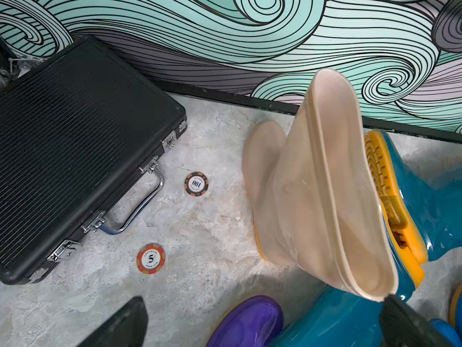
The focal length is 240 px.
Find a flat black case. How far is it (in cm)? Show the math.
Pixel: (47, 155)
Edges: (5, 87), (97, 229)
Span in the image = sqrt((97 - 5)^2 + (229 - 87)^2) = 169 px
Actual span: about 23.0 cm
Distance from the camera = focal length * actual span / span in the image = 240 * 23.0 / 169 = 32.7 cm
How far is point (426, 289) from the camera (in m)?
0.460
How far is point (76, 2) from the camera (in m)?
0.356
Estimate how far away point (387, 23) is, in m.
0.379
